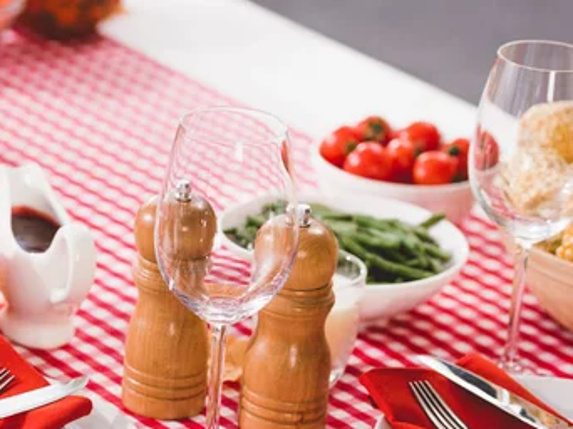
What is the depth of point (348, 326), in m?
1.72
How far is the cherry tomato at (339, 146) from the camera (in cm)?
201.2
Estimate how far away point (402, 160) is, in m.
1.98
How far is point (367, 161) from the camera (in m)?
1.98
